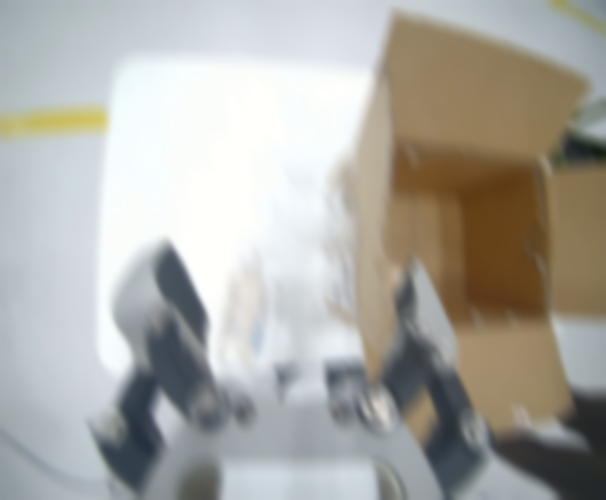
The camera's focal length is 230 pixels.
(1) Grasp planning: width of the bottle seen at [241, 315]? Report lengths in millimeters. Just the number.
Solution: 67
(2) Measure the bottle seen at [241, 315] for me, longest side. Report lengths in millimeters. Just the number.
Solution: 184
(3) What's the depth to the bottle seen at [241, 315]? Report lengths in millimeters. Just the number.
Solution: 353
